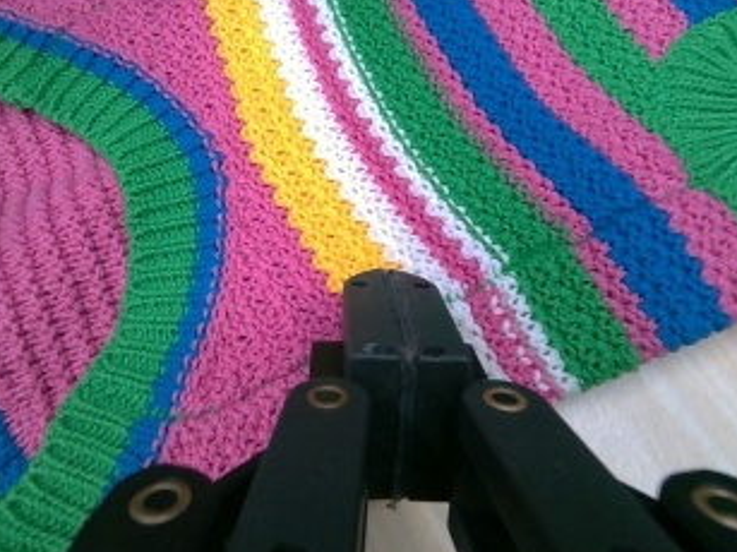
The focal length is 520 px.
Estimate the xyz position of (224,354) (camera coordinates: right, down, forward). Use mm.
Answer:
(-26, 14, 91)

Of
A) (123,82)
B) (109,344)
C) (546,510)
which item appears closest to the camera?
(546,510)

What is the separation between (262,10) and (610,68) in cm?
8.4

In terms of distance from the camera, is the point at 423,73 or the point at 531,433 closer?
the point at 531,433

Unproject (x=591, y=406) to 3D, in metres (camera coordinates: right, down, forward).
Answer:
(0.040, 0.024, 0.098)

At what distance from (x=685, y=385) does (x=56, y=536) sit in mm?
124

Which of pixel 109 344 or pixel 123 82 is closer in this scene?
pixel 109 344

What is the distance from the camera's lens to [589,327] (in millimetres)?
94

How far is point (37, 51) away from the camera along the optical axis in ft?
0.389

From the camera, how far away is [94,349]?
0.093 meters

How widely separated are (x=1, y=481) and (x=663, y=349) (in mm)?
116

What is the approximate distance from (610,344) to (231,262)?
0.069m

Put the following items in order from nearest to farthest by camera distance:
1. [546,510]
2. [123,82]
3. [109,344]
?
[546,510] → [109,344] → [123,82]

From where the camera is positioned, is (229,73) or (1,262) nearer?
(1,262)

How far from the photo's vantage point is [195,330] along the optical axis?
92mm

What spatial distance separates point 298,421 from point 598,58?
103 mm

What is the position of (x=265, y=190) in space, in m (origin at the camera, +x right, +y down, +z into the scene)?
(-0.021, -0.017, 0.104)

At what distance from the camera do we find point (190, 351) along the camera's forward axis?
0.091m

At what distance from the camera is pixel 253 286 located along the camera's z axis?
95 millimetres

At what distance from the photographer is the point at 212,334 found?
0.092 meters

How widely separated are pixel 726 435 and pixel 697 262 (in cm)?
4.3

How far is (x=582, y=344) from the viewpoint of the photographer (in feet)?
0.305

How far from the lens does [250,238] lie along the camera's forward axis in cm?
9.8
